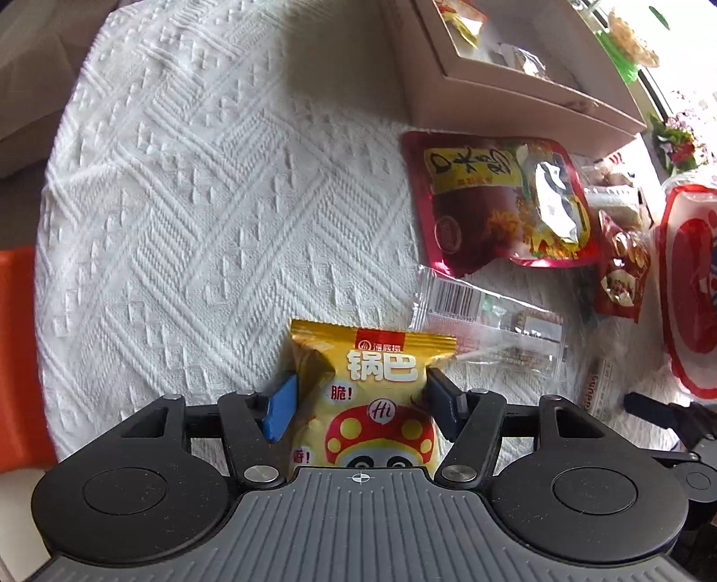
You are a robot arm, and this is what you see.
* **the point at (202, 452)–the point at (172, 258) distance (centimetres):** 10.1
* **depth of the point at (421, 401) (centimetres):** 12.9
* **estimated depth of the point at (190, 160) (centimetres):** 16.4
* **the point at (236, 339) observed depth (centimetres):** 16.1
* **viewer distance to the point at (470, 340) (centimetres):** 18.5
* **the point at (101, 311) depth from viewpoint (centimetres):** 14.4
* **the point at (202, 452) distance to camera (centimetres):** 14.0
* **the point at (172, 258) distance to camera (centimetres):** 15.8
